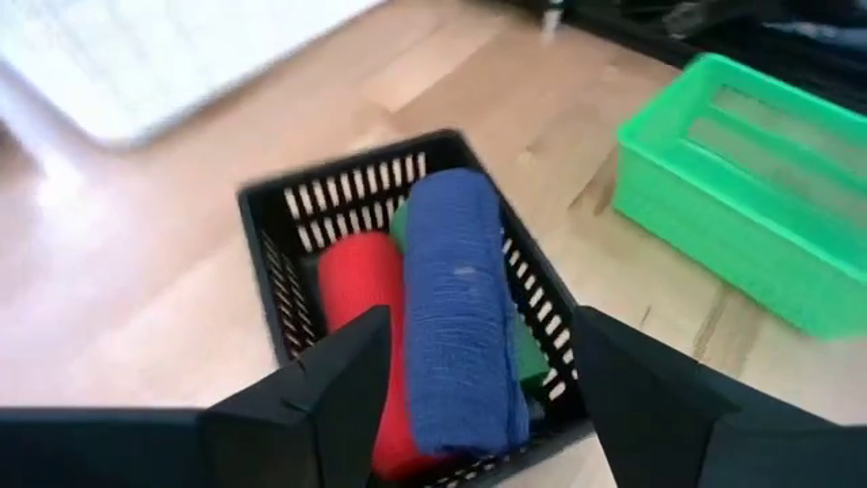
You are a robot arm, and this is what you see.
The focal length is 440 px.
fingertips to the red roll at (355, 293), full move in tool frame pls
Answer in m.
0.046 m to the left, 0.029 m down, 0.077 m forward
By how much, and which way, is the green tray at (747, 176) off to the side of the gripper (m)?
0.191 m to the right
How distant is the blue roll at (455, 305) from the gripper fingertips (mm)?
51 mm
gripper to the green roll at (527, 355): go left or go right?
Right
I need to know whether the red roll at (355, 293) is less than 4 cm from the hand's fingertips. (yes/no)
No
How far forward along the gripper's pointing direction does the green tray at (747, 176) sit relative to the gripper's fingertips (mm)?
186 mm
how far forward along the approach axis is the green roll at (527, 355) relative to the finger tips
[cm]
6.1 cm
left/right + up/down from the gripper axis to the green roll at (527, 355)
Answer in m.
0.028 m to the right, 0.050 m down
